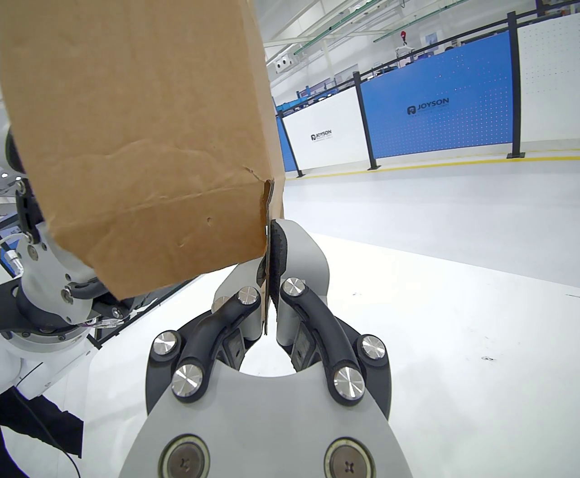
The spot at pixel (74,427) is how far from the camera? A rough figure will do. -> The depth of the spot at pixel (74,427) is 29 inches.
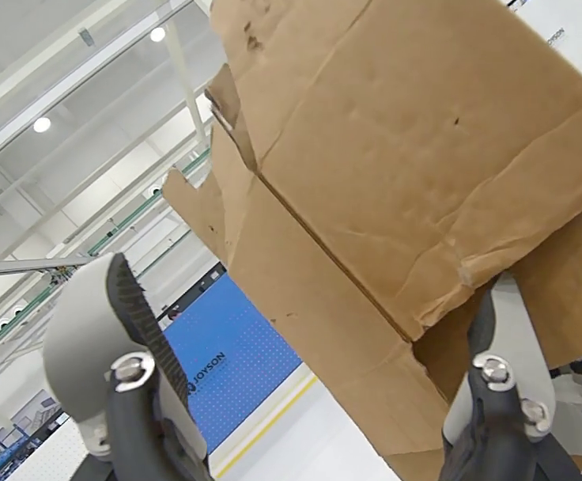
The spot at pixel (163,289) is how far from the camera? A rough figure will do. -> The depth of the spot at pixel (163,289) is 249 inches.
